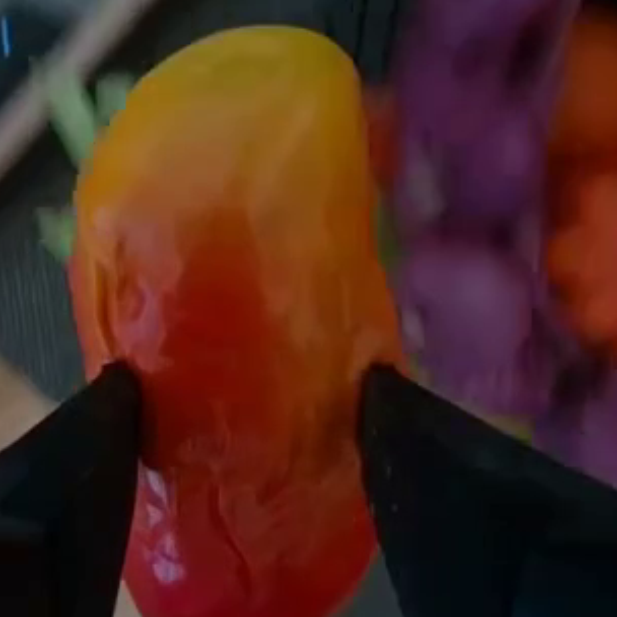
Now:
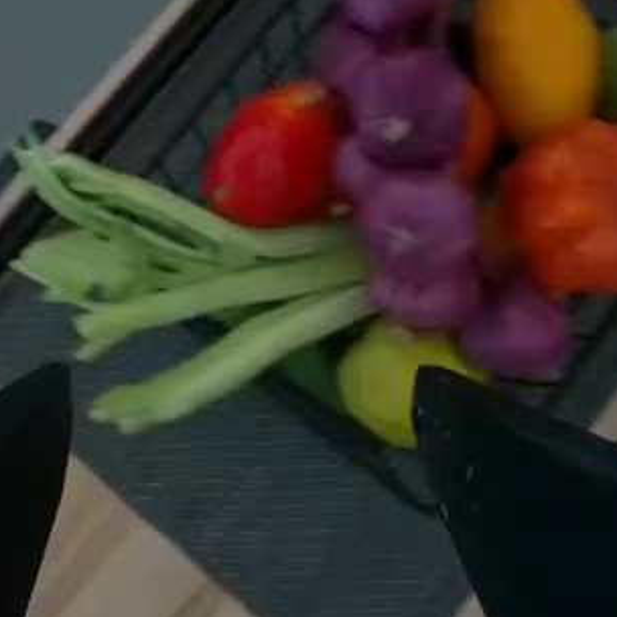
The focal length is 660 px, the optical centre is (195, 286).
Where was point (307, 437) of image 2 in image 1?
hidden
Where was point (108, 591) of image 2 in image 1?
hidden
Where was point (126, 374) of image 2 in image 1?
hidden
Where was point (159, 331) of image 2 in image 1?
hidden
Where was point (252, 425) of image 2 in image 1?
hidden
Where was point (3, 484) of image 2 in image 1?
on the gripper
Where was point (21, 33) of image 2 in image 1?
out of view
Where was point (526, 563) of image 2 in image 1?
on the gripper
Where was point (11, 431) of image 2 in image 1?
on the gripper
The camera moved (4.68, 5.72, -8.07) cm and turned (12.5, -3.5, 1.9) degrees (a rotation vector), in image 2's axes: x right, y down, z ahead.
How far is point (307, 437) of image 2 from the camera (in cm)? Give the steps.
In image 1: hidden, so can't triangulate
Depth by eye ≈ 41.7 cm
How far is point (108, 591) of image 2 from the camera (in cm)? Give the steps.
In image 1: hidden, so can't triangulate
Depth by eye ≈ 41.1 cm
